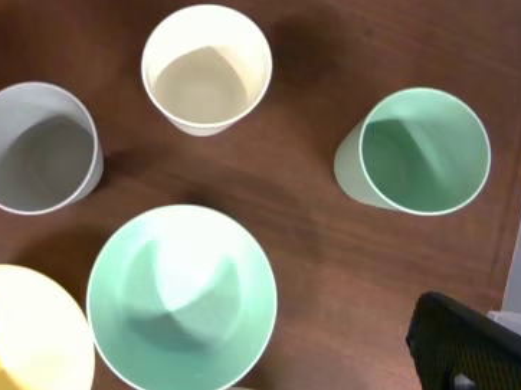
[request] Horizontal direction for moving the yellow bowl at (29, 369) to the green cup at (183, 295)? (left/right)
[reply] Right
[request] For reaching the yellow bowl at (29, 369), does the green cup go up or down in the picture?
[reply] Down
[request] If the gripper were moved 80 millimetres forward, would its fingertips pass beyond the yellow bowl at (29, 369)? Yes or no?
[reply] No
